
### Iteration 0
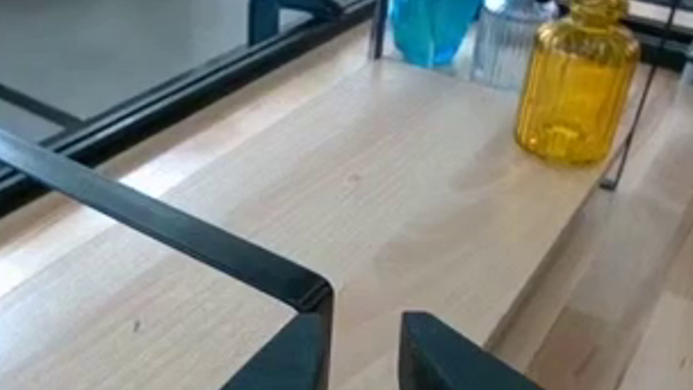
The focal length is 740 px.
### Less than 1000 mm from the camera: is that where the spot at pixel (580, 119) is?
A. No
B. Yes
B

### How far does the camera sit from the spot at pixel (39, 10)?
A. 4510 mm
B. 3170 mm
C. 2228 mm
B

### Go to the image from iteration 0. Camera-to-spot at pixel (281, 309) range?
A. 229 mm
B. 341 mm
B

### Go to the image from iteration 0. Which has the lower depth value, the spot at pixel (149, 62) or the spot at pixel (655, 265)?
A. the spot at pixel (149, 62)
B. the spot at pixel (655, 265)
B


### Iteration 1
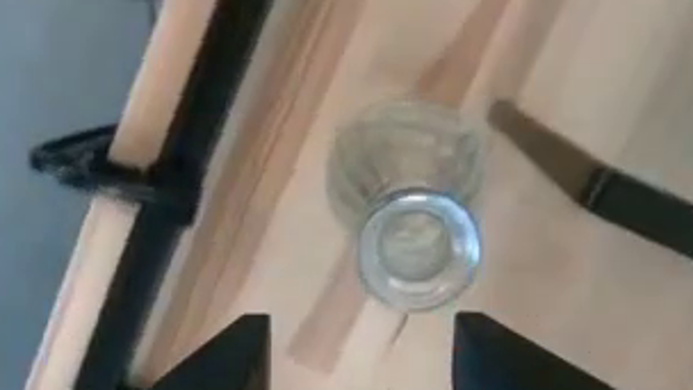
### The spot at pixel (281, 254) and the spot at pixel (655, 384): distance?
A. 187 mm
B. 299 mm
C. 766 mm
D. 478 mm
A

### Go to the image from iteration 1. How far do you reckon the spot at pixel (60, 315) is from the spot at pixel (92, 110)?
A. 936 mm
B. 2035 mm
A


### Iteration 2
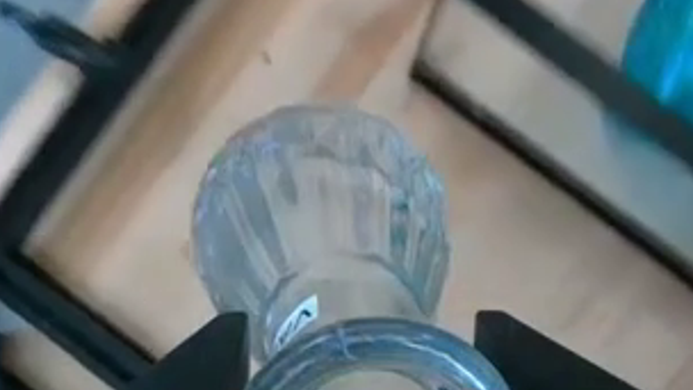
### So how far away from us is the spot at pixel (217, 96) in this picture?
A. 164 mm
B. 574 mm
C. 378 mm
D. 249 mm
C


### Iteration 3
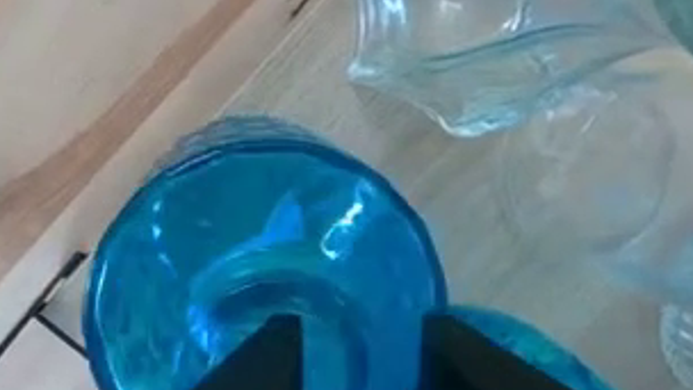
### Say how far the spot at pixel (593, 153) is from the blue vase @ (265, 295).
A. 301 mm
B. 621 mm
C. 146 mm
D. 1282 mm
C

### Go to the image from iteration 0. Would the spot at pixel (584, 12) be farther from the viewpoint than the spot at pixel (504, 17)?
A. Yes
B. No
B

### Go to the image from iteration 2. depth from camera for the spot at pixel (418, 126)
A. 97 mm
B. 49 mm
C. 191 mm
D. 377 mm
D

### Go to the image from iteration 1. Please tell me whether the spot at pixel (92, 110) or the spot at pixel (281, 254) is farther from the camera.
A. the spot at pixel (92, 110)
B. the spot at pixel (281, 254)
A

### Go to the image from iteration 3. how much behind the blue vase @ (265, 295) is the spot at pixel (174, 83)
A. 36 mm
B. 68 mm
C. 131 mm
C

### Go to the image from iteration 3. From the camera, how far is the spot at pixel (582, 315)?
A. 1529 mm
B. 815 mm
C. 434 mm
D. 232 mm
D

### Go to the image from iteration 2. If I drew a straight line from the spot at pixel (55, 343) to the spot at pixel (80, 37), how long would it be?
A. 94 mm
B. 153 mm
B

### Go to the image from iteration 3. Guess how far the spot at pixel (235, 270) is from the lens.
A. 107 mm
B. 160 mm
A

